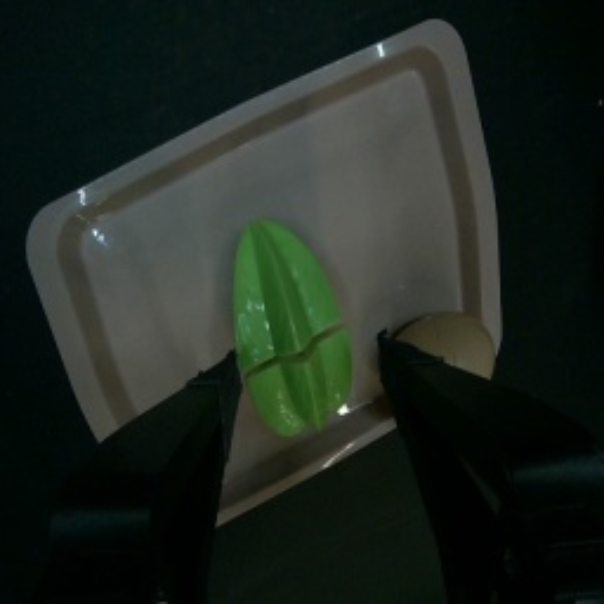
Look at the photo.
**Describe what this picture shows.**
Two dark gripper fingers reach over a pale tray holding a shiny green object that looks like a toy star fruit with a split across it, with a rounded tan object partly hidden behind the right finger.

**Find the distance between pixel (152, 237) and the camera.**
~0.174 m.

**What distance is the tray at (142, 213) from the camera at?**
~0.171 m.

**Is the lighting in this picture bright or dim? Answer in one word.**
Dim

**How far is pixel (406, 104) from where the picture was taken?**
~0.178 m.

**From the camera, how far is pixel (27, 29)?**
~0.152 m.

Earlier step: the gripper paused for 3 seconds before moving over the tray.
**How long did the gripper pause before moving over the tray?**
It paused for 3 seconds.

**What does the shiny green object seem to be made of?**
It seems to be made of glossy plastic.

